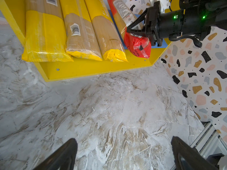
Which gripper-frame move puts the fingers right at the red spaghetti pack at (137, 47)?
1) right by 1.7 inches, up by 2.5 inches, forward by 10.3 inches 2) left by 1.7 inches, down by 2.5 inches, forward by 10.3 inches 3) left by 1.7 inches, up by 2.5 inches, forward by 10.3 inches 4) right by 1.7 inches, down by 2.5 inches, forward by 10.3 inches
1
